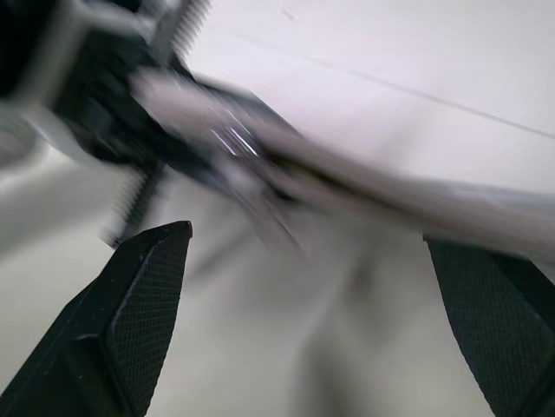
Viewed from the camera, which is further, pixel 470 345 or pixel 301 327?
pixel 301 327

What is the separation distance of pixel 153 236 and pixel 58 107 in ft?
0.18

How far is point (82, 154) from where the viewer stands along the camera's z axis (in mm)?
123

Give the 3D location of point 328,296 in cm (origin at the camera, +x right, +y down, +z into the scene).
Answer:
(2.4, 3.9, 15.0)

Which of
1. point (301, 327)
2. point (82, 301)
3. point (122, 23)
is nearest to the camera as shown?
point (82, 301)

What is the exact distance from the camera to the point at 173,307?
0.276ft

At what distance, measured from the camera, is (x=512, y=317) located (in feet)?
0.21

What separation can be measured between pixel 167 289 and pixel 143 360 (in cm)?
1.7

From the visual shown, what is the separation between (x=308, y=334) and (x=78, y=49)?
0.13 m

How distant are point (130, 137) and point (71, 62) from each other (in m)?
0.03

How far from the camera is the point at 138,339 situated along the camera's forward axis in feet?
0.21

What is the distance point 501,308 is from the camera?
2.65 inches

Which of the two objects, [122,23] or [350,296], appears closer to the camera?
[122,23]

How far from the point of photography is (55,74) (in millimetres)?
96

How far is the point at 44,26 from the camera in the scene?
0.288 feet

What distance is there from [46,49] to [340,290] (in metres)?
0.13

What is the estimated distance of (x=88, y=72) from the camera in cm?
9.9

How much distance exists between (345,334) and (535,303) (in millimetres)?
89

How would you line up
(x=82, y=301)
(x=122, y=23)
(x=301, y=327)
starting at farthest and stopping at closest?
(x=301, y=327) → (x=122, y=23) → (x=82, y=301)

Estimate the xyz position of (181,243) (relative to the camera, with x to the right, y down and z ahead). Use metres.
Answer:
(-0.024, 0.009, 0.091)

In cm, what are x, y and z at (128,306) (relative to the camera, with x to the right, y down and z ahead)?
(-2.6, 1.8, 6.2)

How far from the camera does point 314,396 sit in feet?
0.41

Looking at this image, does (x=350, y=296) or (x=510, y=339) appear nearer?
(x=510, y=339)
